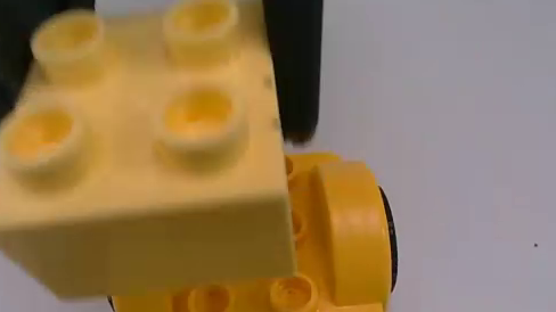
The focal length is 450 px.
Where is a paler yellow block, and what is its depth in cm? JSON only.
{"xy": [138, 181], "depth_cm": 4.9}
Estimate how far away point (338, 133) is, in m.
0.139
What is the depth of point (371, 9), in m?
0.171
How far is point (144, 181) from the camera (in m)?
0.049
